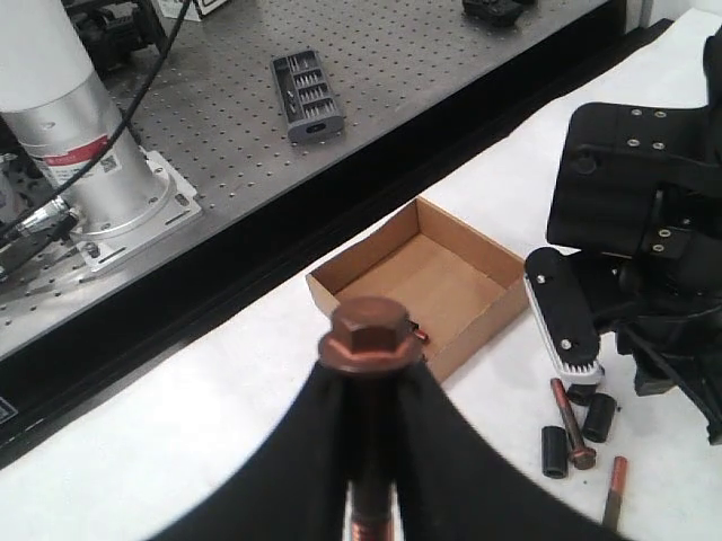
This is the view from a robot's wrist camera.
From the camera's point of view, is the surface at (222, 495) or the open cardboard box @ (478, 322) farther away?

the open cardboard box @ (478, 322)

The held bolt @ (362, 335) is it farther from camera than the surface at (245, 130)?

no

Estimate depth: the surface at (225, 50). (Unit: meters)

about 0.856 m

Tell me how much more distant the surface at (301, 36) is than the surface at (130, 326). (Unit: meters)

about 0.275 m

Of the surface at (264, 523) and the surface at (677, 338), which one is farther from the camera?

the surface at (677, 338)

